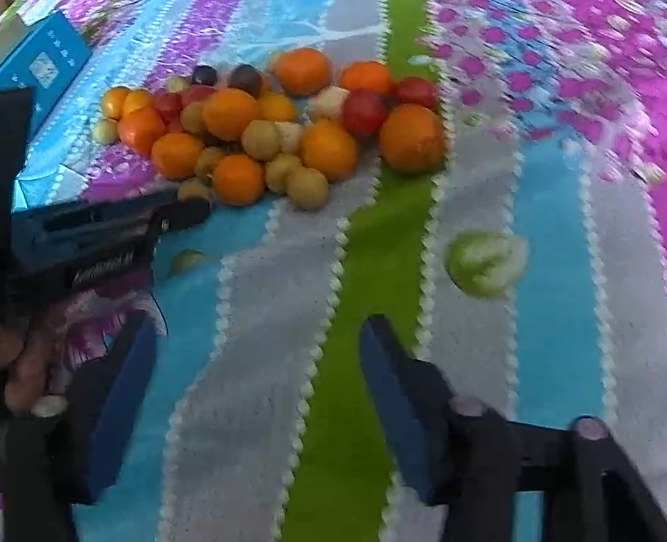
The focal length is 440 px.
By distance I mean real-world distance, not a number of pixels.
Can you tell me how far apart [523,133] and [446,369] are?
0.505 ft

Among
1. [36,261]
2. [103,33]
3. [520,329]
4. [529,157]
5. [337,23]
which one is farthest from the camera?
[103,33]

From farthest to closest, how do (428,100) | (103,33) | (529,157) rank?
(103,33) > (428,100) > (529,157)

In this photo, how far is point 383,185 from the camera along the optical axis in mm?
258

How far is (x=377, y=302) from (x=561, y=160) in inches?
5.06

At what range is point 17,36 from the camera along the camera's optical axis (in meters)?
0.351

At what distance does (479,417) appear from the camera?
0.262 feet

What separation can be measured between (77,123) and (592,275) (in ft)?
1.475

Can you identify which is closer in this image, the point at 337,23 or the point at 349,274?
the point at 349,274

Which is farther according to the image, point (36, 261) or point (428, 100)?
point (428, 100)

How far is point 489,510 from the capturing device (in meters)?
0.058

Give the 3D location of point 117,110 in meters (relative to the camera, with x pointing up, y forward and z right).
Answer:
(0.143, 0.340, -0.193)

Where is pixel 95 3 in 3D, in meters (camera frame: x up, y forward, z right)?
(0.456, 0.566, -0.397)

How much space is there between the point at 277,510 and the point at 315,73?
0.286 m

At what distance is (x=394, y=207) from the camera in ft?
0.739

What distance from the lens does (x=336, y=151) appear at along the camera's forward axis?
25.0 centimetres

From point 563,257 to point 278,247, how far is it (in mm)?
155

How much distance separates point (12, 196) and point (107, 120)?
8.85 inches

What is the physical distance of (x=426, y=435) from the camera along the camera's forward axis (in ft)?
0.247

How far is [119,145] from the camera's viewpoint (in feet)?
1.127

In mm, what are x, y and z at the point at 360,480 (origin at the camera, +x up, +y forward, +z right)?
(-90, 174, 15)

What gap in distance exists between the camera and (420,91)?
26.6cm

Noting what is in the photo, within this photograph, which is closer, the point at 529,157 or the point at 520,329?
the point at 520,329
